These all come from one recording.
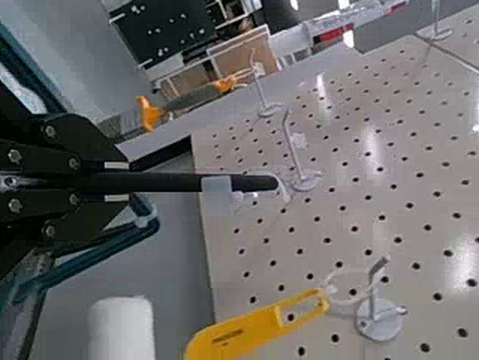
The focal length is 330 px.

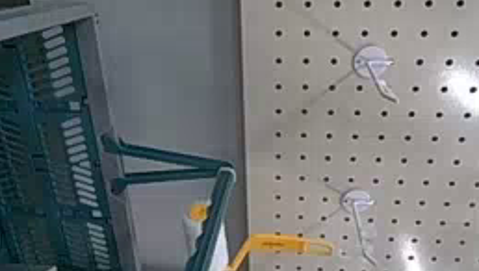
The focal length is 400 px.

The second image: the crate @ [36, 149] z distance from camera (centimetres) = 39
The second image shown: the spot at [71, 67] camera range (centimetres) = 35
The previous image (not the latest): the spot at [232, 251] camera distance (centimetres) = 35
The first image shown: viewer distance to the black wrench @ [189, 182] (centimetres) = 14
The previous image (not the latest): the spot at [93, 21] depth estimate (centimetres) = 376
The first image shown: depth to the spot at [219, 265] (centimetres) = 34
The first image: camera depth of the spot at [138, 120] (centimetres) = 47
